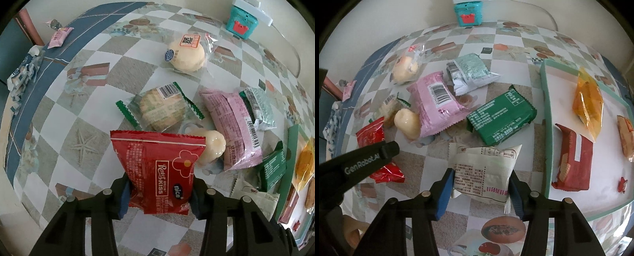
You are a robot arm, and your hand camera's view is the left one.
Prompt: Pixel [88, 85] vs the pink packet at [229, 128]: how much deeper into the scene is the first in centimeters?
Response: 4.8 centimetres

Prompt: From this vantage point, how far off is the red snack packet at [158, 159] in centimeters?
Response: 8.5 centimetres

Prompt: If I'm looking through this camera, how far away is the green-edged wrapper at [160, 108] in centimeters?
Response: 13.5 centimetres

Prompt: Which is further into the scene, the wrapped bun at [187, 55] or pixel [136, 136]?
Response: The wrapped bun at [187, 55]

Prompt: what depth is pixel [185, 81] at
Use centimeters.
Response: 17.1 centimetres

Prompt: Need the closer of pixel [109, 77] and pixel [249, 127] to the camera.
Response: Pixel [249, 127]

